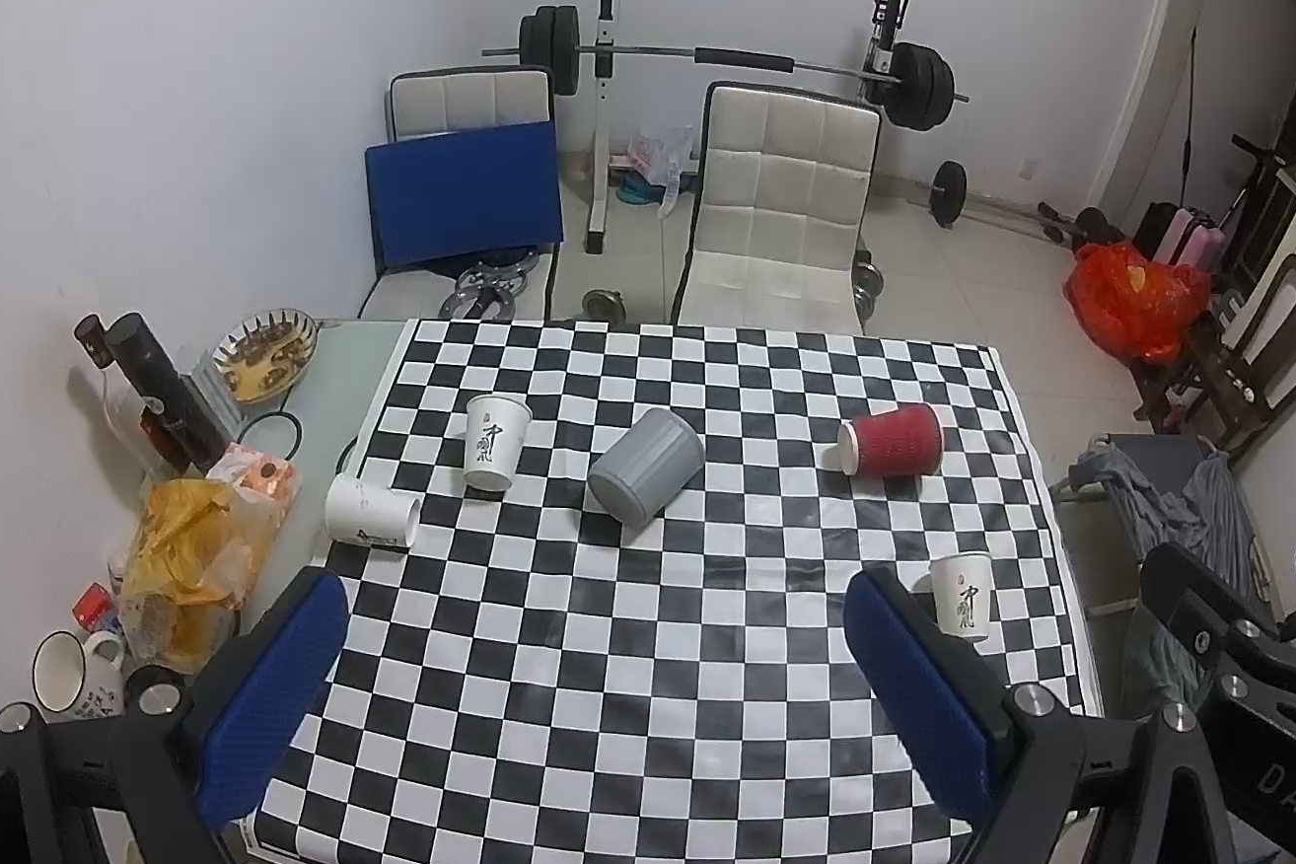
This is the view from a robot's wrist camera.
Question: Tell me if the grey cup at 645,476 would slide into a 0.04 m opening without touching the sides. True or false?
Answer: false

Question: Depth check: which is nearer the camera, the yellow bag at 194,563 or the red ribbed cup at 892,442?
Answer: the yellow bag

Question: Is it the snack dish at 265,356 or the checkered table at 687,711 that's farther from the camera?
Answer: the snack dish

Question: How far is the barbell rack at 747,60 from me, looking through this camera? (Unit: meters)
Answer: 1.743 m

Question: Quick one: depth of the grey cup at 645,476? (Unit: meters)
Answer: 0.581 m

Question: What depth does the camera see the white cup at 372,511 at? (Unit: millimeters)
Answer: 572 mm

